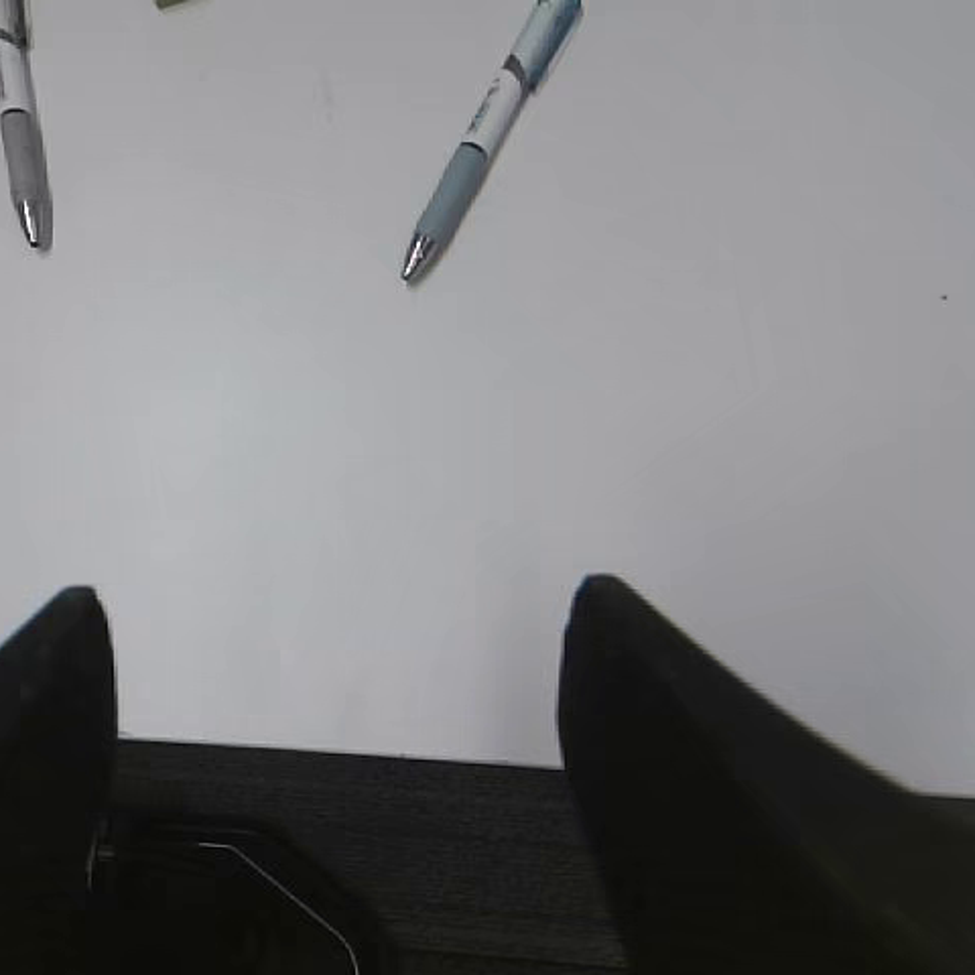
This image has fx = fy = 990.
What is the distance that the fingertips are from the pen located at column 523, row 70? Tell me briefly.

About 29.4cm.

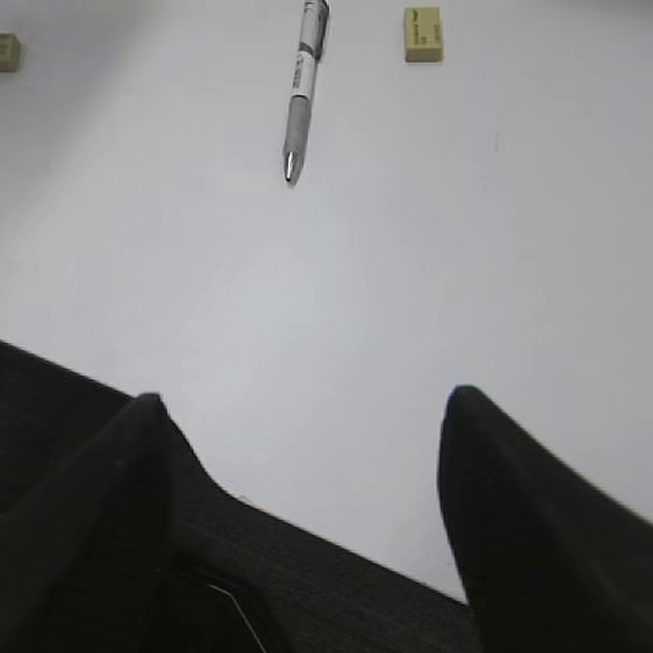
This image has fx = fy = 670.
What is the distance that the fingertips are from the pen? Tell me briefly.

About 34.3cm.

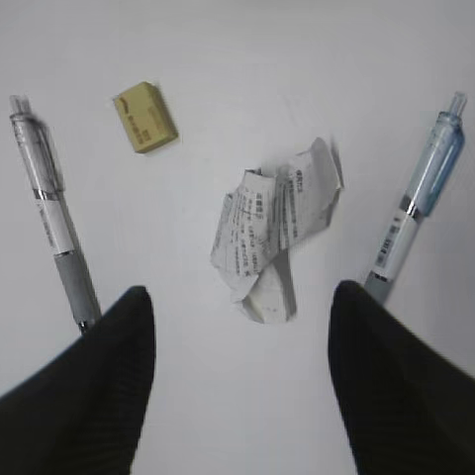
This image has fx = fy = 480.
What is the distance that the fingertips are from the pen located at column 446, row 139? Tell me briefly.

About 15.0cm.

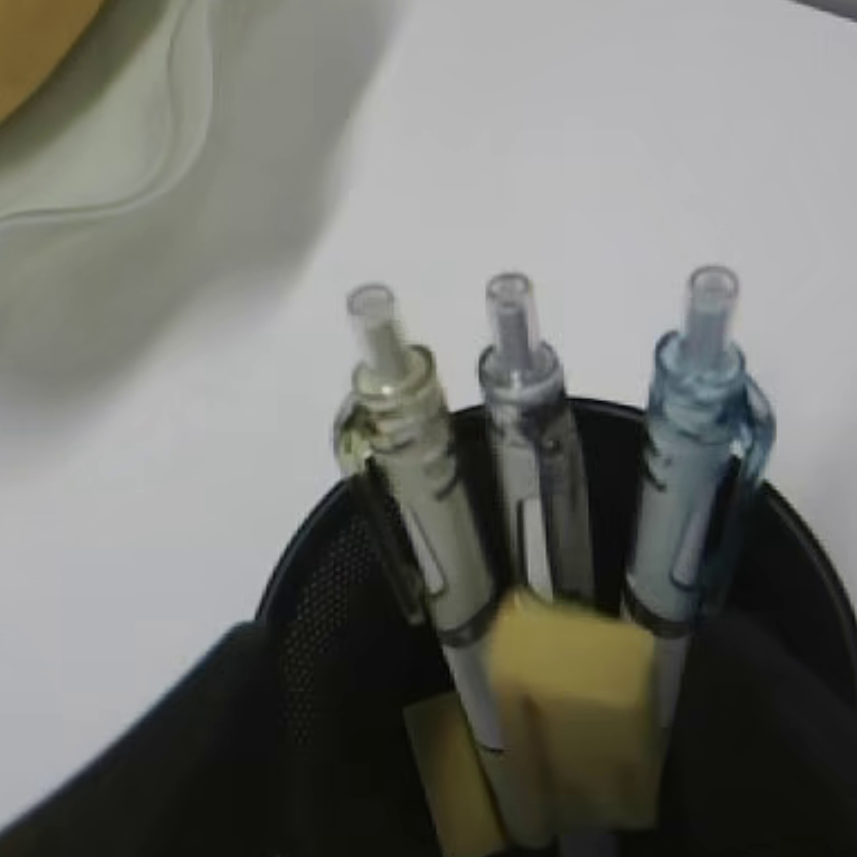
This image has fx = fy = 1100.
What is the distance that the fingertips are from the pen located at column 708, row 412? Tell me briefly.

About 4.0cm.

